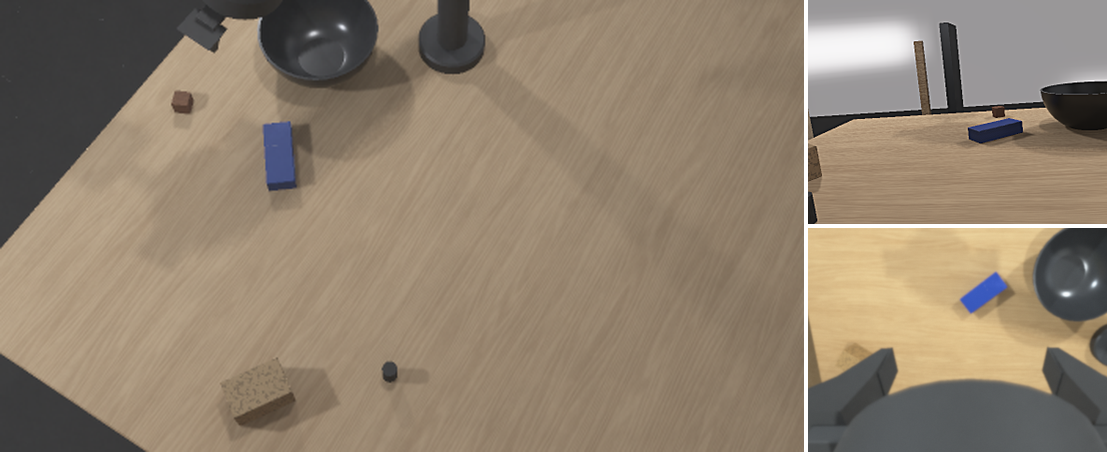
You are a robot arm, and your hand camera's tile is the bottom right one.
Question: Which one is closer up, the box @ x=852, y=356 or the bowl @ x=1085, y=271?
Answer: bowl

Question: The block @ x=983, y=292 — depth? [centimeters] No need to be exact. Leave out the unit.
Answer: 38

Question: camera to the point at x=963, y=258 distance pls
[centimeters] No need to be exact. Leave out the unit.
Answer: 38

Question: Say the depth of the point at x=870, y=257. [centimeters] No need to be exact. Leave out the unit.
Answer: 40

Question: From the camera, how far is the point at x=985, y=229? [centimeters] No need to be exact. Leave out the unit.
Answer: 36

